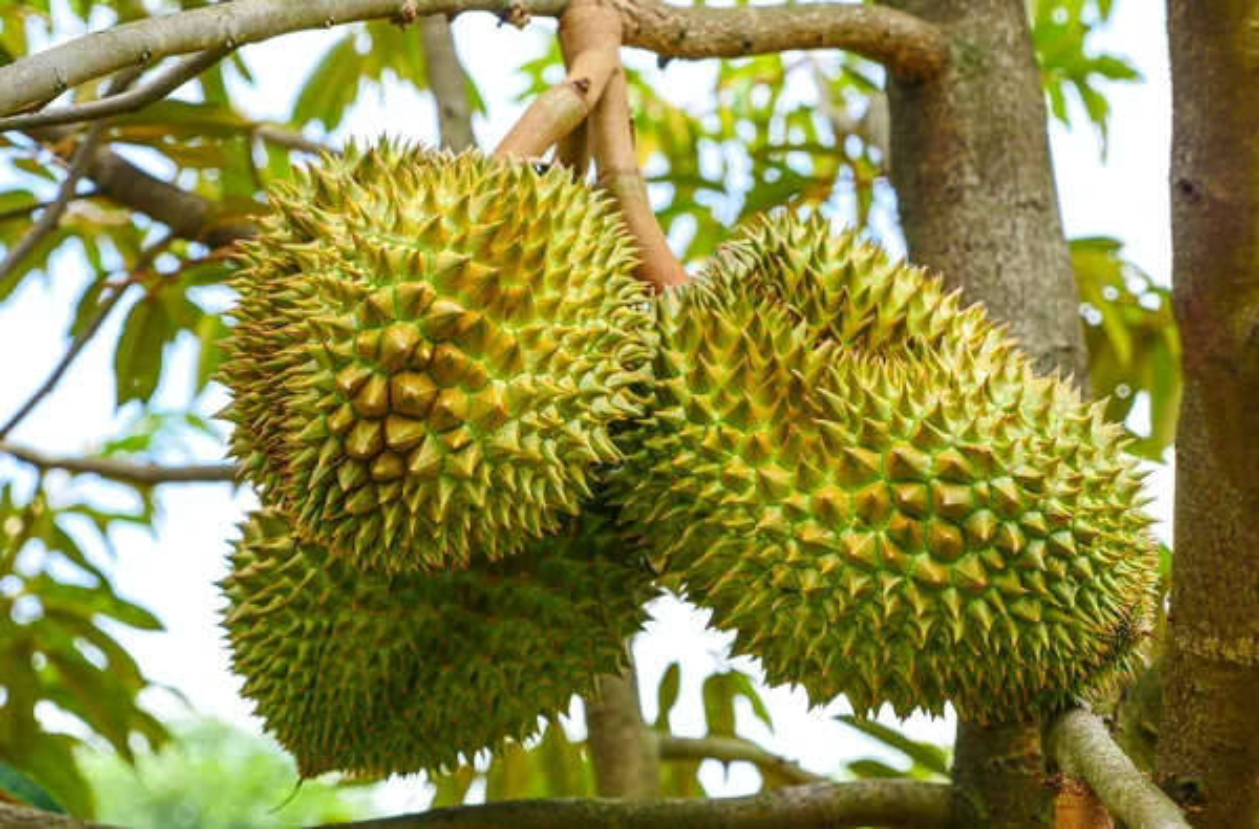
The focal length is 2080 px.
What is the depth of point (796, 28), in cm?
113.7
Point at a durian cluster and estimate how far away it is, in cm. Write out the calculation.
Pixel: (638, 471)
Edge pixels: (229, 414), (1142, 527)
Size in the image = √((1142 - 229)² + (527 - 414)²) = 920 px
Actual size ≈ 41.2 cm
Depth = focal length × actual size / size in the image = 2080 × 41.2 / 920 = 93.1 cm
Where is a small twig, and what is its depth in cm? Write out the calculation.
Pixel: (630, 185)
Edge pixels: (617, 66), (662, 290)
Size in the image = √((662 - 617)² + (290 - 66)²) = 228 px
Actual size ≈ 11.7 cm
Depth = focal length × actual size / size in the image = 2080 × 11.7 / 228 = 106.7 cm
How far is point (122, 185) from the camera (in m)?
1.322
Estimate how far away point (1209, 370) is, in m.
0.830
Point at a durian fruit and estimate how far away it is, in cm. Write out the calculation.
Pixel: (884, 487)
Edge pixels: (657, 311), (1127, 668)
Size in the image = √((1127 - 657)² + (668 - 311)²) = 590 px
Actual size ≈ 26.1 cm
Depth = focal length × actual size / size in the image = 2080 × 26.1 / 590 = 92.0 cm
